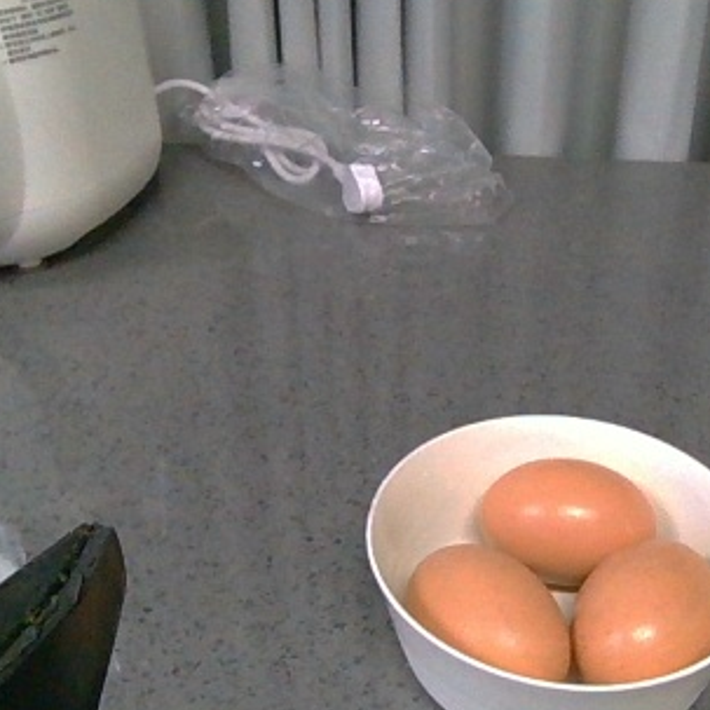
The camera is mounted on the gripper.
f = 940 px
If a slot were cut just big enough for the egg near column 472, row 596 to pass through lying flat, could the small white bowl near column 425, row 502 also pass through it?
no
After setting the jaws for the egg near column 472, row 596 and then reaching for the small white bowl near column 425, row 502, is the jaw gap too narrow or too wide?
too narrow
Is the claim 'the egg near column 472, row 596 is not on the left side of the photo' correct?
yes
